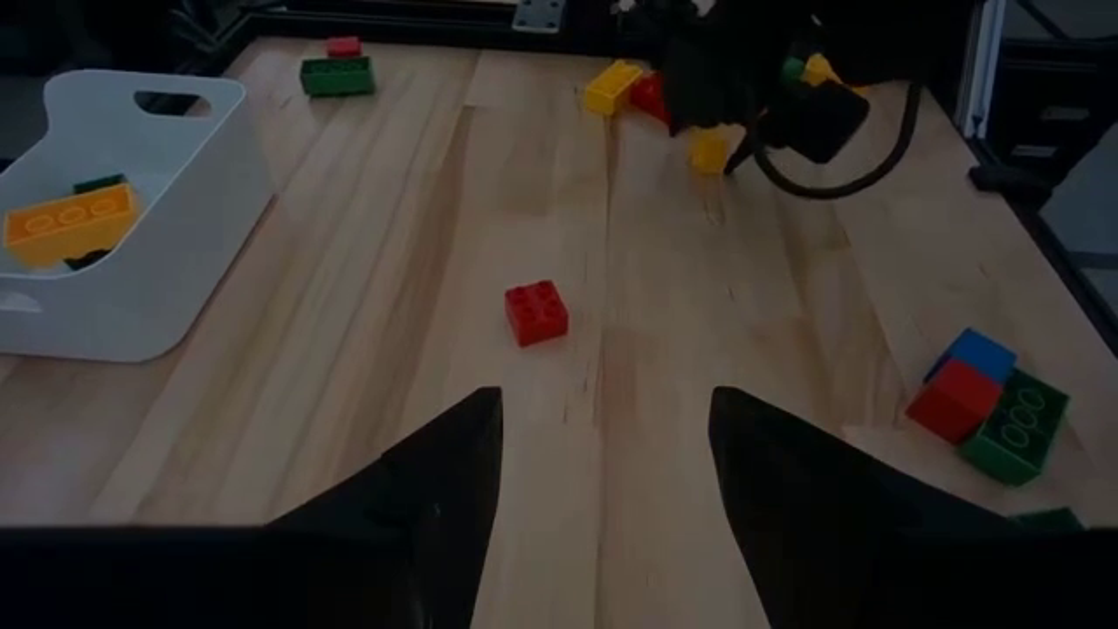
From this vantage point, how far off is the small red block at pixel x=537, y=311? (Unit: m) 0.349
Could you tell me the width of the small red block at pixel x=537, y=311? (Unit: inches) 1.4
